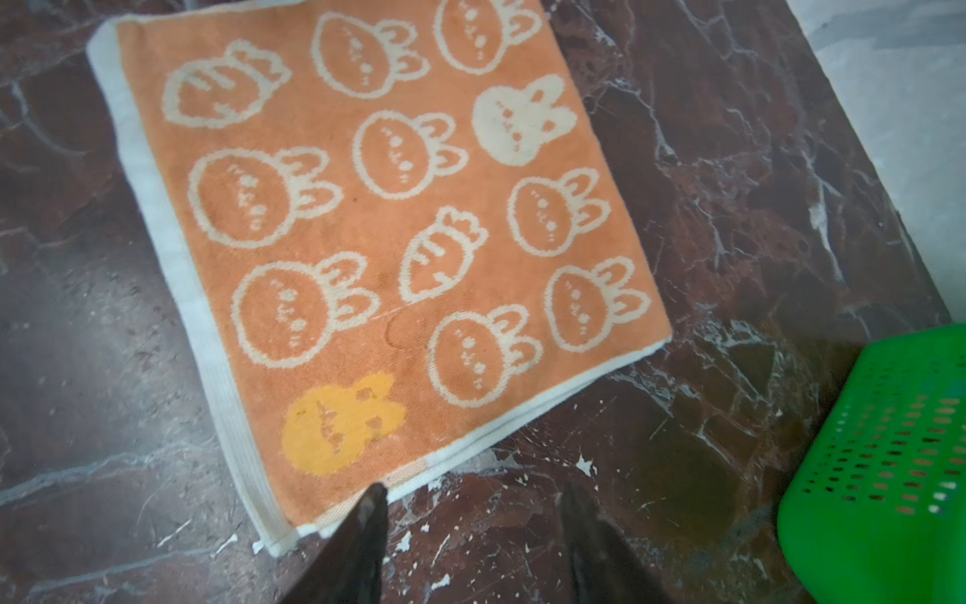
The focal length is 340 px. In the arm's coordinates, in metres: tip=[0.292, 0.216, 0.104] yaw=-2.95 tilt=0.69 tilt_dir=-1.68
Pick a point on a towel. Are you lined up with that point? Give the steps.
Towel: pixel (400, 254)
Going straight down, the gripper lands at: (424, 437)
Gap right in the image ~ -0.015 m
Gap up in the image ~ 0.094 m
Image right, in the arm's axes = (cos(yaw), sin(yaw)) = (cos(-2.95), sin(-2.95)) = (-0.982, -0.190)
Image up, in the arm's axes = (-sin(yaw), cos(yaw)) = (0.190, -0.982)
Move = gap right * image right + gap up * image up = -0.015 * (-0.982, -0.190) + 0.094 * (0.190, -0.982) = (0.033, -0.089) m
New position = tip + move = (0.292, 0.216) + (0.033, -0.089) = (0.325, 0.127) m
Distance to move = sqrt(0.033**2 + (-0.089)**2) = 0.095 m
Lined up (within 0.02 m)? 0.095 >= 0.02, so no
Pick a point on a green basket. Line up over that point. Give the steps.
Green basket: pixel (873, 506)
Going straight down, the gripper lands at: (424, 437)
Gap right in the image ~ 0.241 m
Gap up in the image ~ -0.037 m
Image right, in the arm's axes = (cos(yaw), sin(yaw)) = (cos(-2.95), sin(-2.95)) = (-0.982, -0.190)
Image up, in the arm's axes = (-sin(yaw), cos(yaw)) = (0.190, -0.982)
Move = gap right * image right + gap up * image up = 0.241 * (-0.982, -0.190) + (-0.037) * (0.190, -0.982) = (-0.244, -0.009) m
New position = tip + move = (0.292, 0.216) + (-0.244, -0.009) = (0.048, 0.207) m
Distance to move = sqrt((-0.244)**2 + (-0.009)**2) = 0.244 m
Lined up before the move (within 0.02 m)? 0.244 >= 0.02, so no
